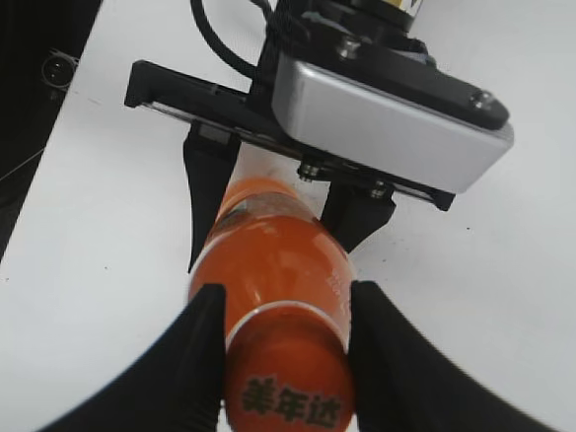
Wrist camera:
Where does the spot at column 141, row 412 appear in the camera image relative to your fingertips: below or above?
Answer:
Below.
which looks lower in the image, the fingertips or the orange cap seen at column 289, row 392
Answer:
The orange cap seen at column 289, row 392.
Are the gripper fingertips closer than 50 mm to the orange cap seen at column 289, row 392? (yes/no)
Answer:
Yes.
